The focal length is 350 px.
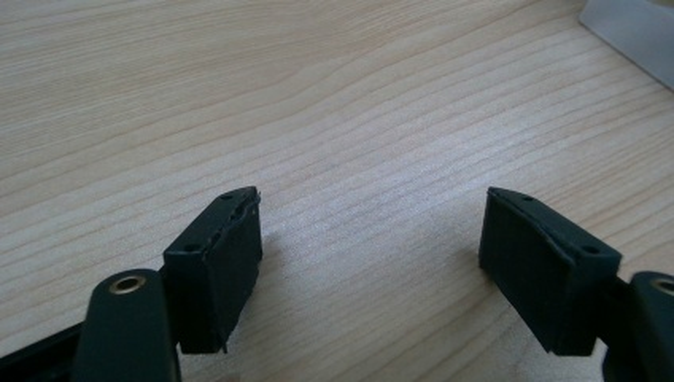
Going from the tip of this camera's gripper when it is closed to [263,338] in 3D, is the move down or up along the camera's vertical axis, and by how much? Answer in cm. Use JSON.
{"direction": "down", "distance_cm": 3.4}

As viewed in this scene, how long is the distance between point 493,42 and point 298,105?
0.312ft

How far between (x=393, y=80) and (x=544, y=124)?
0.061 meters

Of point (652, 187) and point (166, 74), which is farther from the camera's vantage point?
point (166, 74)

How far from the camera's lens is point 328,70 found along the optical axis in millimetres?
147

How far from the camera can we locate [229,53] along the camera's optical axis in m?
0.153

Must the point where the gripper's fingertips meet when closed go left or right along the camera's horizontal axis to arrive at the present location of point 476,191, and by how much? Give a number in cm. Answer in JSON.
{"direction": "right", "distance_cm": 3.8}

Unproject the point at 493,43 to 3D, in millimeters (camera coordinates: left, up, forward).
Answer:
(-71, 67, 155)

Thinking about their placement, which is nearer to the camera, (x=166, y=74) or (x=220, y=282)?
(x=220, y=282)

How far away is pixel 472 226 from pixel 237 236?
7.5 centimetres

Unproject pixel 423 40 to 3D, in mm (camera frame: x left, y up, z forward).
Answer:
(-39, 69, 157)

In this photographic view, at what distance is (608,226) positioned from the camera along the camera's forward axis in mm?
112

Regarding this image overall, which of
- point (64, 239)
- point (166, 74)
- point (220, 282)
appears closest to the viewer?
point (220, 282)

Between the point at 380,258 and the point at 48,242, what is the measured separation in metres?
0.107

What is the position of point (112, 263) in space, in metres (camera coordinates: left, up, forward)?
(0.070, -0.022, 0.107)

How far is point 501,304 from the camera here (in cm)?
10.0

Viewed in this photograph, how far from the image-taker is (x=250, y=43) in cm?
15.6

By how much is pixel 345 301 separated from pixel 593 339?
0.193 ft

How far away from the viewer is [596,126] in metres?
0.132

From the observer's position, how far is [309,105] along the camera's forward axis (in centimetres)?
13.8

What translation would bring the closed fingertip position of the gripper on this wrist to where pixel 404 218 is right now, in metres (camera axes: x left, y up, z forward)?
(-0.013, -0.002, 0.000)

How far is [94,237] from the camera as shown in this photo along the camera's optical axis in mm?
111

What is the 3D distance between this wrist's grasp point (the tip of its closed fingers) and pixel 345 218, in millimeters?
7

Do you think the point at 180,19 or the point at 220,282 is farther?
the point at 180,19

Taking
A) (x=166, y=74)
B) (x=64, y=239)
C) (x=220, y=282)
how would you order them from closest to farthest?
(x=220, y=282) → (x=64, y=239) → (x=166, y=74)

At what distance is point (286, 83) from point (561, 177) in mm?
110

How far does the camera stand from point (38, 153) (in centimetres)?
12.7
